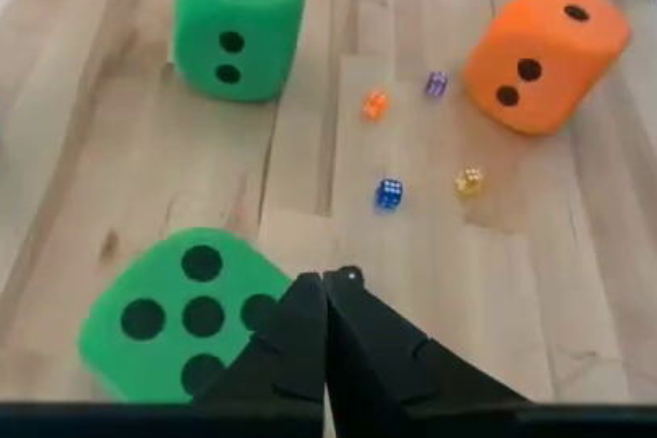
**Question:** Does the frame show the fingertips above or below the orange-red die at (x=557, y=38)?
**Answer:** Below

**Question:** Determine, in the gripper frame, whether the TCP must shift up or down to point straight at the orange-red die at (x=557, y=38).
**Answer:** Up

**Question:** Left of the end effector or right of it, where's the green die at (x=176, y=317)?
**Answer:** Left

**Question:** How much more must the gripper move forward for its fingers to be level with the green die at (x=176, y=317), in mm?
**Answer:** Roughly 80 mm

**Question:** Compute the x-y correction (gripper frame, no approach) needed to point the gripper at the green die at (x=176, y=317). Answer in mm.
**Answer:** Left 49 mm, down 57 mm

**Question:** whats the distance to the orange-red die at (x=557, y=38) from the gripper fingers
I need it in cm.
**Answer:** Roughly 31.0 cm

